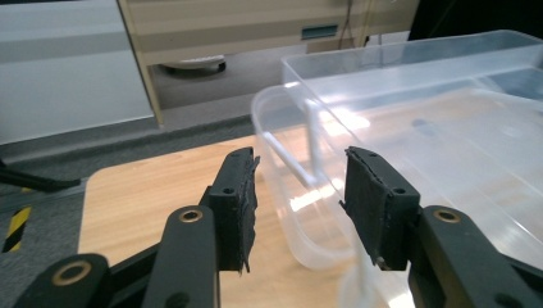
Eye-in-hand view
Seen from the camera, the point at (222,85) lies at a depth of 175.6 cm.
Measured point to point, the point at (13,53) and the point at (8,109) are 24.9 cm apart.
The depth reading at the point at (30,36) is 99.9 cm.
